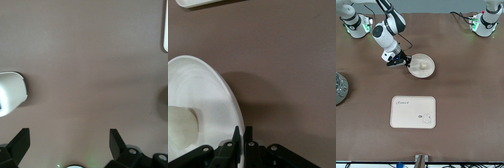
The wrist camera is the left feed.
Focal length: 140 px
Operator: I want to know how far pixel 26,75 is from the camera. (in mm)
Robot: Depth: 557 millimeters.
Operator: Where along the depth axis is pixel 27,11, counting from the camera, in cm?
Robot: Estimated at 50.0 centimeters.
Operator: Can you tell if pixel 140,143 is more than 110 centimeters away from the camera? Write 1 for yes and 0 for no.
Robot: 0
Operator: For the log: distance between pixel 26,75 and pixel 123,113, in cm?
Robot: The distance is about 45.7 centimeters.
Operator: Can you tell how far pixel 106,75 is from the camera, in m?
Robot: The depth is 0.573 meters.
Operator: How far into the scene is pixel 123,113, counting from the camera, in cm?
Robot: About 61.9 centimeters from the camera.
